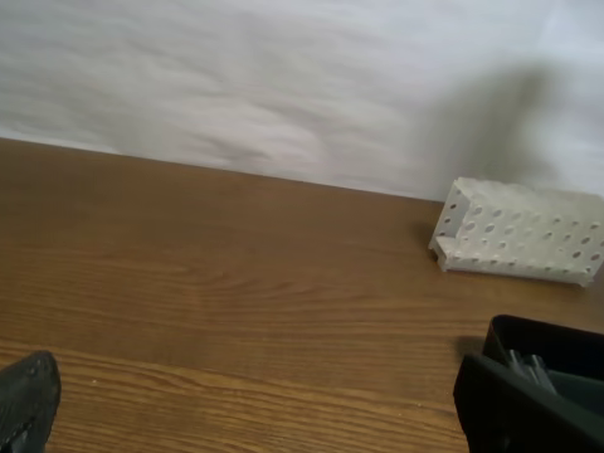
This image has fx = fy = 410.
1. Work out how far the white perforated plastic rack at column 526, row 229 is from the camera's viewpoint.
about 46.7 cm
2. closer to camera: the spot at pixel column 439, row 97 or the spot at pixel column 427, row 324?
the spot at pixel column 427, row 324
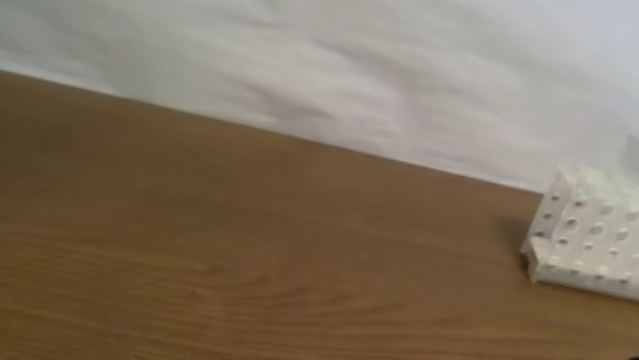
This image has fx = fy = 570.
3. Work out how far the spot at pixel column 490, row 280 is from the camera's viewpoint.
about 45.5 cm
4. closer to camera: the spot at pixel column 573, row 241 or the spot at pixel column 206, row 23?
the spot at pixel column 573, row 241
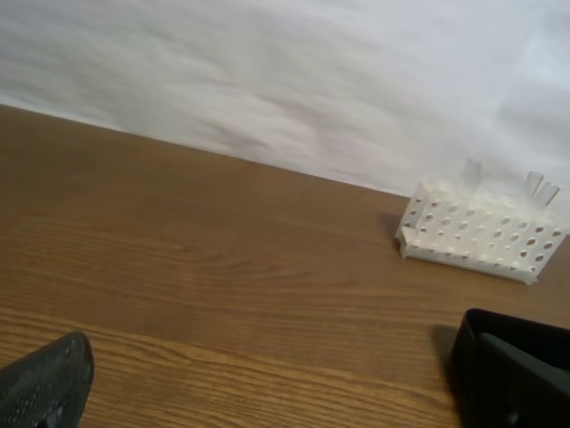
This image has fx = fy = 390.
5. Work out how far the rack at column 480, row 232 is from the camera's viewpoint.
about 46.3 cm
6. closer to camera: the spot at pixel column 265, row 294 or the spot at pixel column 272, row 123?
the spot at pixel column 265, row 294
